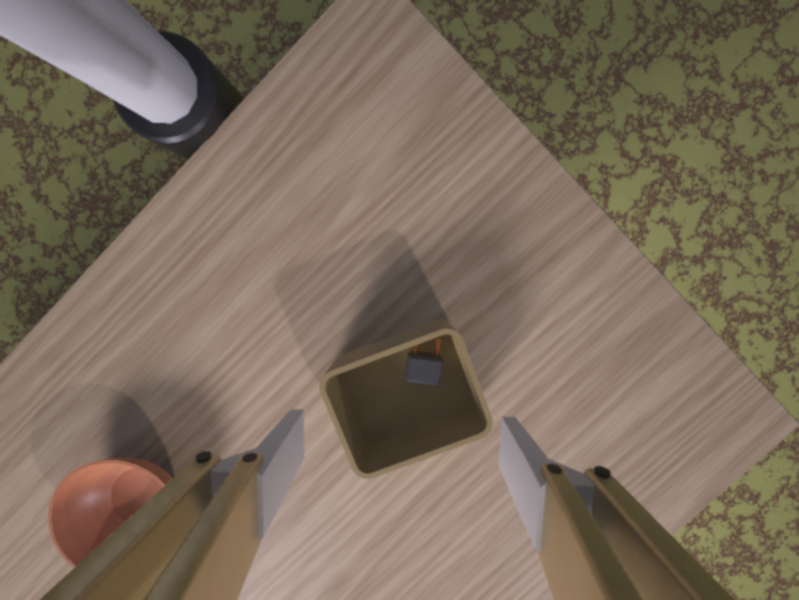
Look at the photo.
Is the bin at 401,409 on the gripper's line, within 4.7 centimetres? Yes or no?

no

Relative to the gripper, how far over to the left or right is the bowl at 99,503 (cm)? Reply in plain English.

The horizontal offset in the image from the tool tip to the bowl at 99,503 is 29.3 centimetres left.

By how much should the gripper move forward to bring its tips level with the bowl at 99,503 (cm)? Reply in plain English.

The bowl at 99,503 lies ahead of the gripper tips, along the gripper axis, by 15.3 centimetres.

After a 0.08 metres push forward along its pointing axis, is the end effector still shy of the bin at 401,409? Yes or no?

yes

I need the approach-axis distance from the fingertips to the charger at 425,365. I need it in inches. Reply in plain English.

Along where the gripper points, the separation between its tips and the charger at 425,365 is 5.9 inches.

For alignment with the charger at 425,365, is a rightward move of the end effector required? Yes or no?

yes

